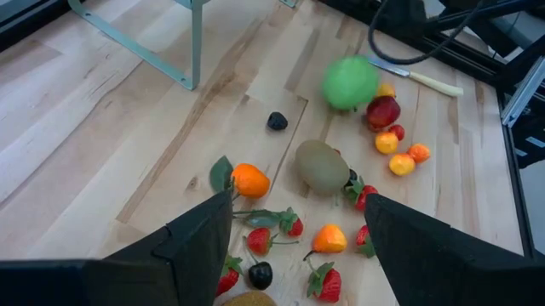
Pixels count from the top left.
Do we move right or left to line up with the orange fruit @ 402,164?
Right.
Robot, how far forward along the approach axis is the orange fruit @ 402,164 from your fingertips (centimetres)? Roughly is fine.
25 cm.
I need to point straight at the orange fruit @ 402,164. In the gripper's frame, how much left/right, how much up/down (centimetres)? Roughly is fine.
16 cm right, then 8 cm down.
